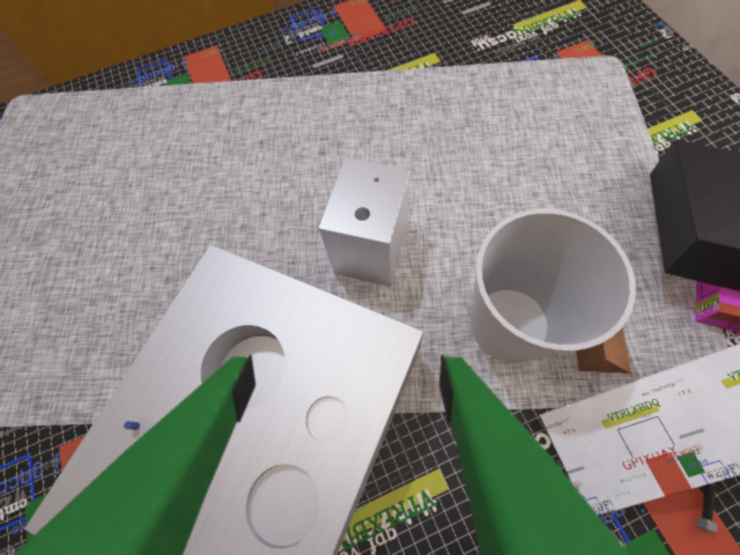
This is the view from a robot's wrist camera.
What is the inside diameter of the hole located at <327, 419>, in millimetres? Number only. 26
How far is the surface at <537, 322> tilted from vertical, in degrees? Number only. 90
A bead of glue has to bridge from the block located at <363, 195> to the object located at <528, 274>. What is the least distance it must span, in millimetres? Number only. 58
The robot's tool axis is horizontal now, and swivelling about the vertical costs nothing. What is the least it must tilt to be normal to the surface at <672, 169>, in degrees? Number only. 0
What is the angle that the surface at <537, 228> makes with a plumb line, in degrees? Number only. 8
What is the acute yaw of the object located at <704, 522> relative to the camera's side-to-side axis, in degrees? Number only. 68
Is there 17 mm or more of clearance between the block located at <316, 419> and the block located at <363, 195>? yes
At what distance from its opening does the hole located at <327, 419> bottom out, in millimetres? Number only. 4
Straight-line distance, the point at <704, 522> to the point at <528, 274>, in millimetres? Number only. 188
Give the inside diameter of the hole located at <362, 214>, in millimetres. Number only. 11
